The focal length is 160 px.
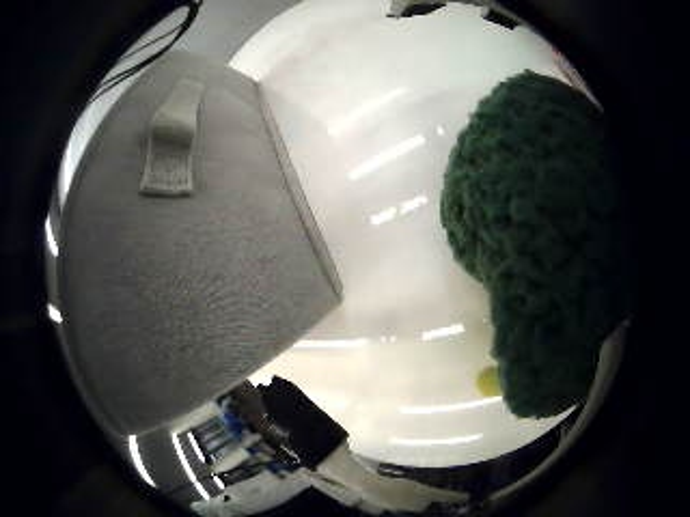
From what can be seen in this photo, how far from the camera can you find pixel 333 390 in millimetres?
141

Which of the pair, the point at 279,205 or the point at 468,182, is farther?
the point at 279,205

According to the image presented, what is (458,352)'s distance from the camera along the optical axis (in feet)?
0.270

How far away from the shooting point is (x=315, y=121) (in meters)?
0.110

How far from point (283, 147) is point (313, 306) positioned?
139 mm

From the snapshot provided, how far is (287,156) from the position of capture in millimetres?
126

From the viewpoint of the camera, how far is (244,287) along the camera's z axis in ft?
0.201

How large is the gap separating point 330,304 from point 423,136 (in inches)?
4.79

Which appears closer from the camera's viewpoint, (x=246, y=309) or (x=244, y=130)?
(x=246, y=309)

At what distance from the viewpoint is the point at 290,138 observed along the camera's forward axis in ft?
0.410

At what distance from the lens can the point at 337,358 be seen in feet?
0.428

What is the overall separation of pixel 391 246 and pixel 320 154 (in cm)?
8.9

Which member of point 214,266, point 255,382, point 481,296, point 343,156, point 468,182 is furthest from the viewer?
point 255,382

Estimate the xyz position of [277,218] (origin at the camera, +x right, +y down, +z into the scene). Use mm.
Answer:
(-40, -22, 93)

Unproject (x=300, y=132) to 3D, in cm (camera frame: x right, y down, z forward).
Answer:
(-3.7, -10.8, 11.9)

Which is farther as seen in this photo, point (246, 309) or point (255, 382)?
point (255, 382)

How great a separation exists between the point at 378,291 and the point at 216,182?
0.115m

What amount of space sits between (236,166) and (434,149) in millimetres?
118

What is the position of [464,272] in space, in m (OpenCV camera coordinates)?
(0.069, 0.010, 0.078)

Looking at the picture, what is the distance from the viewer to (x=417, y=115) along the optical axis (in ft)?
0.248

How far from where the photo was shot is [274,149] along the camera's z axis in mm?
117

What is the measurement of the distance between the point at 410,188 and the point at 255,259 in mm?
93

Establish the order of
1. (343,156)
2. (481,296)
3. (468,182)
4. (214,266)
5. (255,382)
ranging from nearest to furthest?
(468,182)
(214,266)
(481,296)
(343,156)
(255,382)
